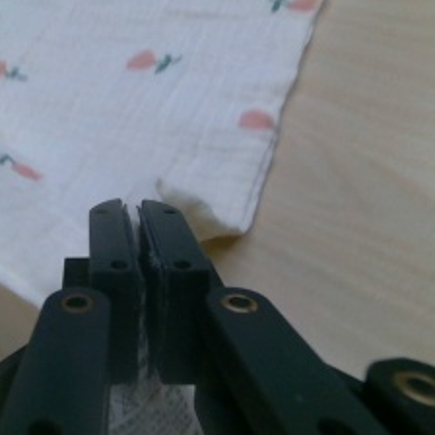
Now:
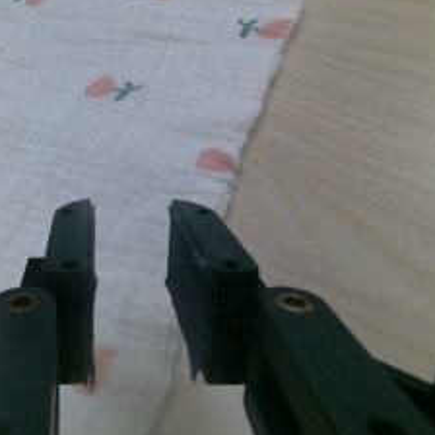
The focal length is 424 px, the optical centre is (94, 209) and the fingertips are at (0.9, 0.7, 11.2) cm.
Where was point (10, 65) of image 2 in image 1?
[52, 45]
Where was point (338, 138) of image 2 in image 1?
[373, 100]
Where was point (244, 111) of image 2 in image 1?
[280, 76]
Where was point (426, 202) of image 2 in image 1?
out of view
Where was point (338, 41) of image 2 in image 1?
[368, 13]
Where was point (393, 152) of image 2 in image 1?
[430, 115]
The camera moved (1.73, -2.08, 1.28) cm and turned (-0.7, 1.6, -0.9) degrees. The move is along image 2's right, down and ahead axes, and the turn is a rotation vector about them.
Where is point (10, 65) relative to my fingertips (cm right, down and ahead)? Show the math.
Match in image 1: (52, 45)
Lens distortion: small
Corrected for the turn = (52, 45) rotated by (0.7, -1.6, 0.9) degrees = (42, 38)
Shift in x = 42 - 10 = 32 px
Pixels from centre = 42 - 94 = -52 px
Depth = (focal length * move right - pixels from centre * move ahead) / shift = (424 * 1.73 - (-52) * 1.28) / 32 = (733.52 - (-66.56)) / 32 = 800.08 / 32 = 25.0 cm
Right of the camera = (x - centre x) * depth / focal length = (10 - 94) * 25.0 / 424 = -5.0 cm
Down from the camera = (y - centre y) * depth / focal length = (65 - 209) * 25.0 / 424 = -8.5 cm
From the fingertips = (right, down, depth) - fingertips = (-5.0, -8.5, 25.0) - (0.9, 0.7, 11.2) = (-5.9, -9.2, 13.8) cm
Between the fingers? no
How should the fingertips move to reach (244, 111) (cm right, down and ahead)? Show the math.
Match in image 1: (280, 76)
Lens distortion: small
Corrected for the turn = (280, 76) rotated by (0.7, -1.6, 0.9) degrees = (269, 75)
Shift in y = 75 - 111 = -36 px
Pixels from centre = 75 - 209 = -134 px
Depth = (focal length * move down - pixels from centre * move ahead) / shift = (424 * (-2.08) - (-134) * 1.28) / (-36) = (-881.92 - (-171.52)) / (-36) = -710.4 / (-36) = 19.7 cm
Right of the camera = (x - centre x) * depth / focal length = (244 - 94) * 19.7 / 424 = 7.0 cm
Down from the camera = (y - centre y) * depth / focal length = (111 - 209) * 19.7 / 424 = -4.6 cm
From the fingertips = (right, down, depth) - fingertips = (7.0, -4.6, 19.7) - (0.9, 0.7, 11.2) = (6.1, -5.3, 8.5) cm
Between the fingers? no
